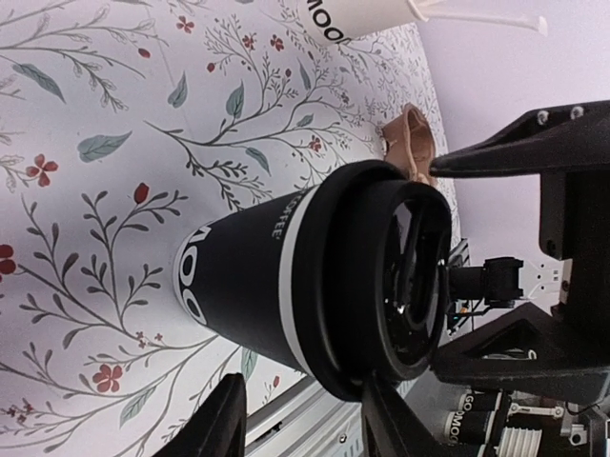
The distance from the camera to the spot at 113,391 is 13 cm.
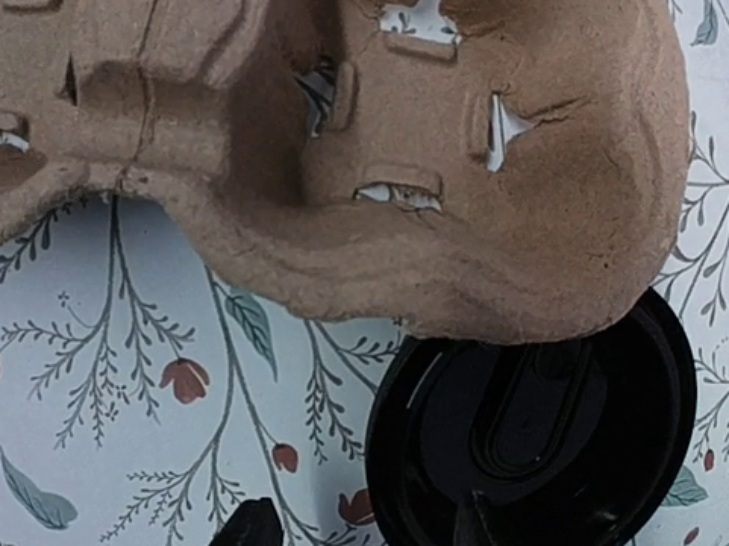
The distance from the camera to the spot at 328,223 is 10 cm.
